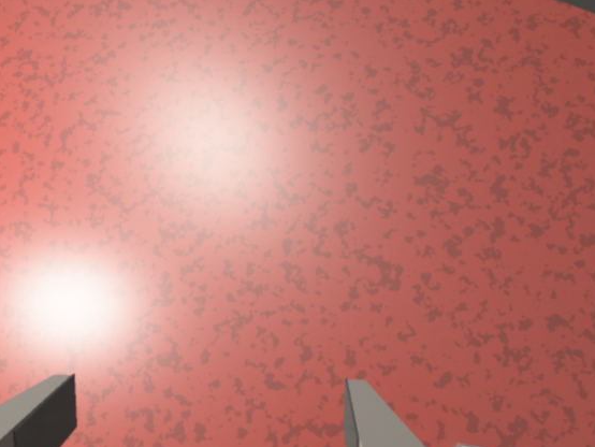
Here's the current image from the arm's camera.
From where the picture was taken, the spot at pixel [537, 58] is about 41.6 centimetres away.
In the comparison between the spot at pixel [470, 414] and the spot at pixel [287, 121], the closer to the camera is the spot at pixel [470, 414].
The camera depth at the spot at pixel [427, 144] is 40.8 centimetres.
